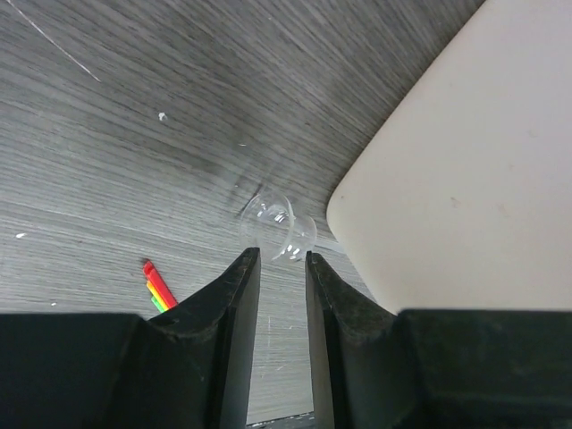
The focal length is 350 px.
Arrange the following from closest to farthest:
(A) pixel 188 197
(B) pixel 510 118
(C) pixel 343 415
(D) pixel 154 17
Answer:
1. (C) pixel 343 415
2. (D) pixel 154 17
3. (B) pixel 510 118
4. (A) pixel 188 197

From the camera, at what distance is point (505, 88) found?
0.134 m

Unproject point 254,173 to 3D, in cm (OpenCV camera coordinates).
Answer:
(-1.5, -2.0, 16.6)

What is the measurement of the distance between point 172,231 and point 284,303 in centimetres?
11.8

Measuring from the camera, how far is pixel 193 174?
0.152m

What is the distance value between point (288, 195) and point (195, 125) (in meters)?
0.065

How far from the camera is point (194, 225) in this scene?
17.1cm

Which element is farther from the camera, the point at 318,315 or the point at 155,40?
the point at 155,40

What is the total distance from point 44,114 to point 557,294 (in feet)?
0.559

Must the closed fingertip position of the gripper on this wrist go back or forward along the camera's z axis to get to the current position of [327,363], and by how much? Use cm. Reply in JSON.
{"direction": "back", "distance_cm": 7.9}

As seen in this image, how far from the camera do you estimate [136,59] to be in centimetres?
11.3

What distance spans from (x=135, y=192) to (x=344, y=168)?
0.348ft

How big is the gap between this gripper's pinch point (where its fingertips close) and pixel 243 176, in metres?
0.042

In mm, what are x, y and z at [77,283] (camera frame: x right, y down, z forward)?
(-98, 32, 163)

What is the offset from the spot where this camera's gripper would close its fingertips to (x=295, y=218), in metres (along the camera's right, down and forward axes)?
(0.007, -0.015, 0.047)

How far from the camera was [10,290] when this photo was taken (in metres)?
0.149

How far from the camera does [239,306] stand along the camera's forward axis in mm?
86

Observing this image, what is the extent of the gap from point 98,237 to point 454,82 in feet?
0.557

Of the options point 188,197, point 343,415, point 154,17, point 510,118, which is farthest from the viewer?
point 188,197

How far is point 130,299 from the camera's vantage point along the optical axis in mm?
185

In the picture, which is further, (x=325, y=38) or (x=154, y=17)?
(x=325, y=38)

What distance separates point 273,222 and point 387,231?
59 mm

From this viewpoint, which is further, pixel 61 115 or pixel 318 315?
pixel 61 115

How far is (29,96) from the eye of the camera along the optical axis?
0.351 ft

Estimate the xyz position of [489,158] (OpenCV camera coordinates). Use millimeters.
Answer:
(77, -22, 131)

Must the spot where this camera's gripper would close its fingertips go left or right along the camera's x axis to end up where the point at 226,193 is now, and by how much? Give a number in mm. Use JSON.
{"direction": "left", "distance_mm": 26}

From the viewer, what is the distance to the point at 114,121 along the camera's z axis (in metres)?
0.123
